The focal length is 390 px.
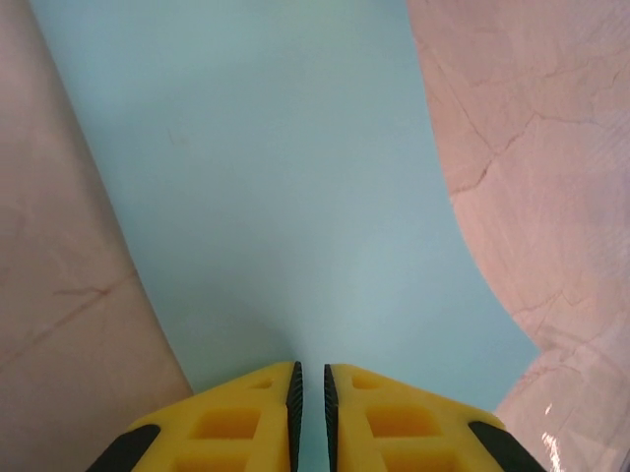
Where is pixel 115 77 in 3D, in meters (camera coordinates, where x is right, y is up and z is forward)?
(-0.034, 0.028, 0.068)

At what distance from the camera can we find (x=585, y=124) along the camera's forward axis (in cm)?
18.8

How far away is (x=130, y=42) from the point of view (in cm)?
6.9

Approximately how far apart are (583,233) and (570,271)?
0.074 ft

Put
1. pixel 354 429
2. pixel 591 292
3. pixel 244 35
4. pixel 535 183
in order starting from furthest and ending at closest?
1. pixel 591 292
2. pixel 535 183
3. pixel 244 35
4. pixel 354 429

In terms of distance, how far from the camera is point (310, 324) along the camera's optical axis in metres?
0.10

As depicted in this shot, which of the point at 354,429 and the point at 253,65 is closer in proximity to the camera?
the point at 354,429

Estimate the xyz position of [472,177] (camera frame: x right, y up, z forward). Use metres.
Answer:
(0.057, 0.021, 0.134)

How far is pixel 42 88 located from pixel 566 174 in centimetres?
20.1

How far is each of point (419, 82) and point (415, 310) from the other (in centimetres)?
6.9

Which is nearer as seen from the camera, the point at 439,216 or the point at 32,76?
the point at 32,76

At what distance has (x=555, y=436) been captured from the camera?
7.52 inches

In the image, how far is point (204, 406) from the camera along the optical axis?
0.227ft

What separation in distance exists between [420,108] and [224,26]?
6.3cm

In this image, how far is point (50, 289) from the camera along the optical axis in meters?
0.06

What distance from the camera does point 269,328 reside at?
90 mm

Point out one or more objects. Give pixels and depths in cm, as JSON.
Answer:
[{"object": "paper", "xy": [295, 197], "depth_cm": 9.2}]

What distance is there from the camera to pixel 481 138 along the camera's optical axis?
5.37 inches
